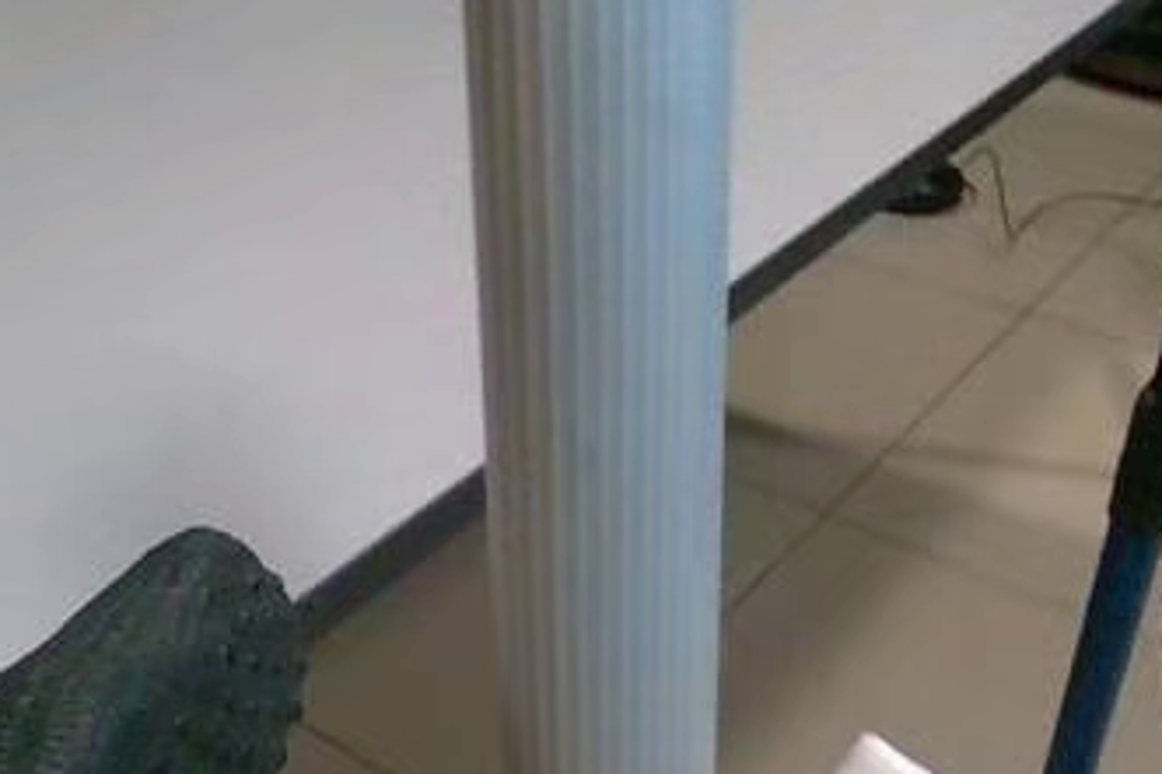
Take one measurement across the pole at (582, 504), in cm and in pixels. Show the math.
True size ≈ 1.6 cm
Edge pixels: (488, 504), (722, 504)
Size in pixels = 722 − 488 = 234 px
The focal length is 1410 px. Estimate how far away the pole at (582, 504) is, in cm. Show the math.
Depth = focal length × true size / size in pixels = 1410 × 1.6 / 234 = 9.6 cm
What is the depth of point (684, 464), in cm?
9.4
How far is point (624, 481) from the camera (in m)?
0.09
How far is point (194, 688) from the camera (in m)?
0.08
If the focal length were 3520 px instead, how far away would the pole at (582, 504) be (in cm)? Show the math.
Depth = focal length × true size / size in pixels = 3520 × 1.6 / 234 = 24.1 cm
